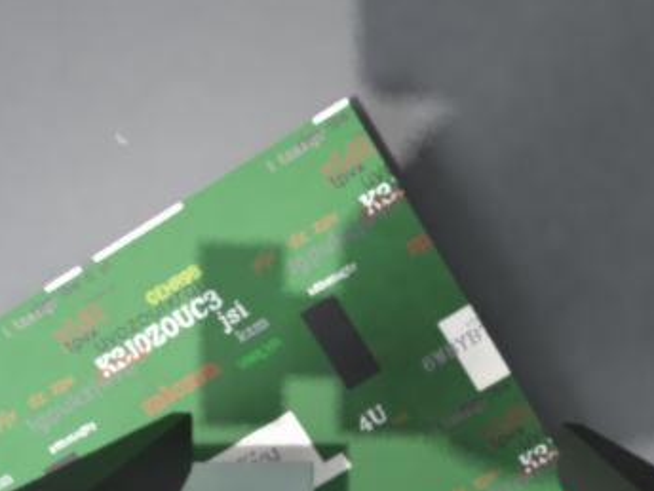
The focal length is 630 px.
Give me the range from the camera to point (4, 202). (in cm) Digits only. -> 16.0
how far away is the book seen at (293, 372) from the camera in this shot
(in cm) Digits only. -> 14.8
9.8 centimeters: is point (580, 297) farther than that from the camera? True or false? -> true
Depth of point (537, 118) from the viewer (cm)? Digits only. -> 15.0
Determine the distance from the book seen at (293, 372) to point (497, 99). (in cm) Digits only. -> 8.1
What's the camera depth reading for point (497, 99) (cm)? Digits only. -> 15.0
